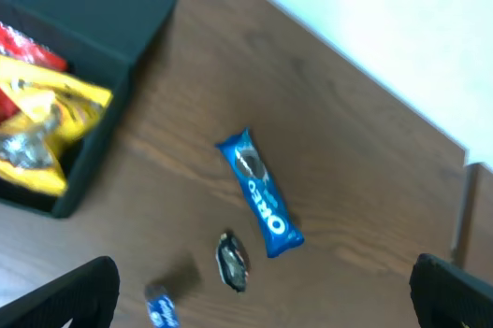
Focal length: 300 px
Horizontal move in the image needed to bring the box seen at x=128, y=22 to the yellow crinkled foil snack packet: left.
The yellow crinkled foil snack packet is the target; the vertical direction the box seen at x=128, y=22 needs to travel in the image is down.
